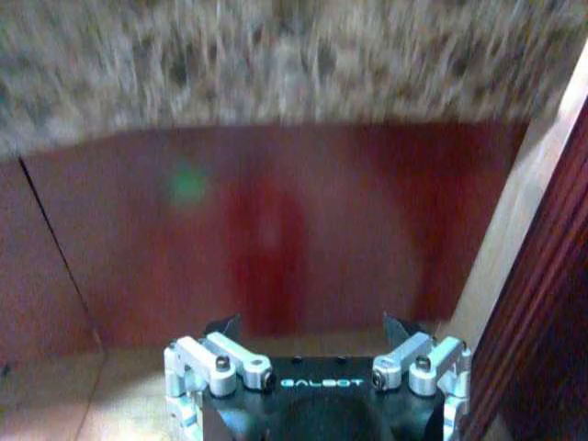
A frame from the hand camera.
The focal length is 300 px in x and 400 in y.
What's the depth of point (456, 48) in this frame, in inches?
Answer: about 13.9 inches
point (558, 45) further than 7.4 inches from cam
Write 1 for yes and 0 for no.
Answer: 1
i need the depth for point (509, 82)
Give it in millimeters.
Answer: about 380 millimeters
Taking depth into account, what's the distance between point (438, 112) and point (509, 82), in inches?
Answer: about 3.8 inches
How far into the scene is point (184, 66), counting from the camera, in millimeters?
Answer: about 323 millimeters
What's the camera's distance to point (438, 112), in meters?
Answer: about 0.382 meters
